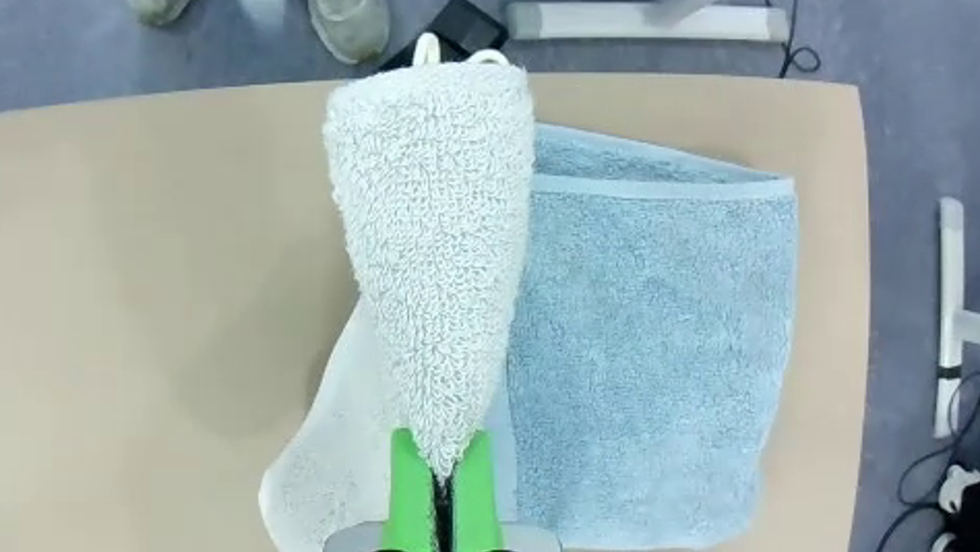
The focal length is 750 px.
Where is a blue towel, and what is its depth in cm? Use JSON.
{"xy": [652, 327], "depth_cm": 32.9}
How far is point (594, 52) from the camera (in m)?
1.21
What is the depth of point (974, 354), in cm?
132.0
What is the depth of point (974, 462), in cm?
134.3
